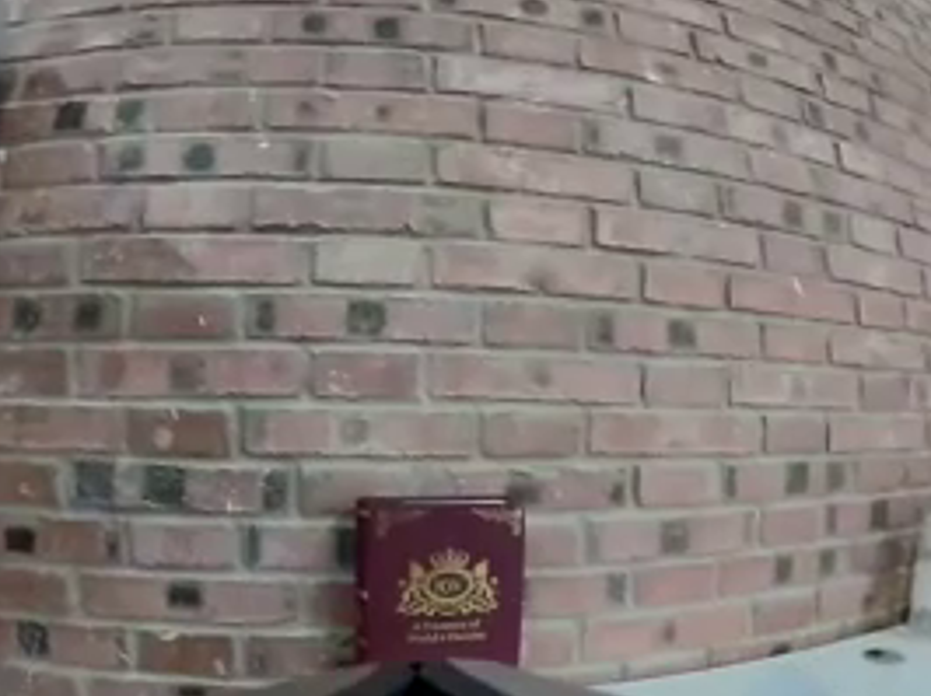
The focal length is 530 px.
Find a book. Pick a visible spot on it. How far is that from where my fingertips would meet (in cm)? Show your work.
Where the fingertips would meet: pixel (431, 629), depth ≈ 11.0 cm
Book: pixel (435, 564), depth ≈ 47.0 cm
Ahead = object depth − fingertip depth = 47.0 − 11.0 = 36.0 cm
Right of the fingertips ≈ 2.9 cm
Down from the fingertips ≈ 11.0 cm
Straight-line distance = √(ahead² + right² + down²) = √(36.0² + 2.9² + 11.0²) = 37.8 cm
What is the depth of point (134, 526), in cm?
49.2
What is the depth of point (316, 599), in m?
0.506
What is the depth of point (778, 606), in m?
0.554
